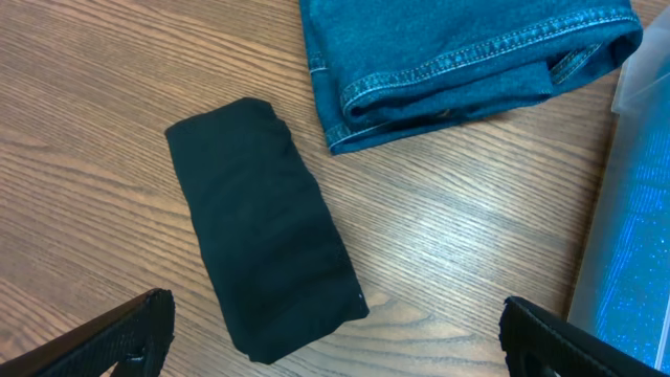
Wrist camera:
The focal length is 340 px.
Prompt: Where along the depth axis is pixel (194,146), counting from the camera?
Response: 26.3 cm.

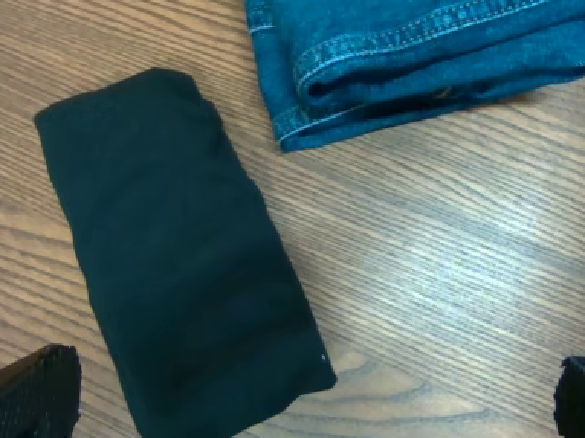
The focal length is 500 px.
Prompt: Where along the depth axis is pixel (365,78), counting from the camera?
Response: 22.2 cm.

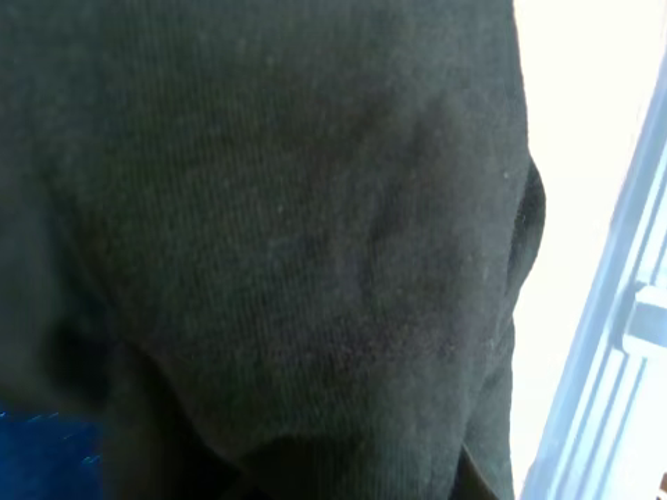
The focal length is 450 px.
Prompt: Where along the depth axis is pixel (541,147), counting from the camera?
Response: 24.6 cm.

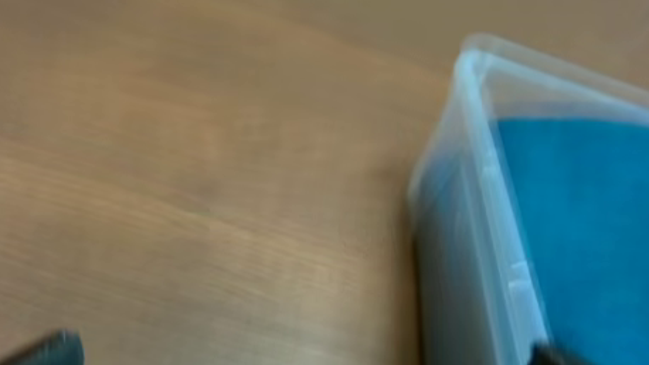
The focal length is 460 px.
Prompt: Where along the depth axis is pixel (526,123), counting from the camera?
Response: 34.5 cm.

